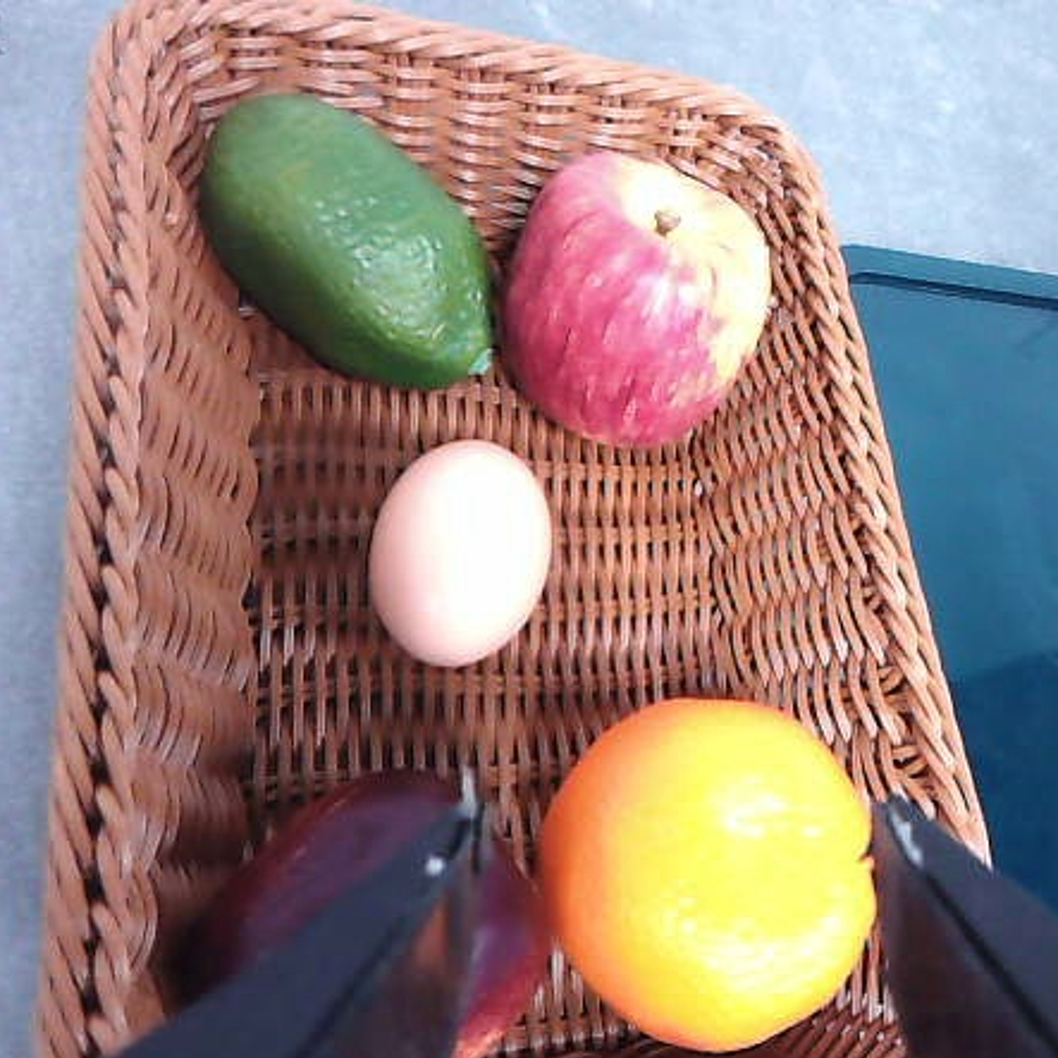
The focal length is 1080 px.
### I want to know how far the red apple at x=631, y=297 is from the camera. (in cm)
Maybe 27.0 centimetres.

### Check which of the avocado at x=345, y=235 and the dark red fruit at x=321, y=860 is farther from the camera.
The avocado, I'd say.

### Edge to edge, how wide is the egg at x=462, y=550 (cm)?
Just about 4.3 centimetres.

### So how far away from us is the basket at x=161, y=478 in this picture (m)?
Roughly 0.232 metres.

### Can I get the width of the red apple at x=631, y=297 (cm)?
That'd be about 6.8 centimetres.

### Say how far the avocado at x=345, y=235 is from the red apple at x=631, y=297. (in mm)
Roughly 70 millimetres.

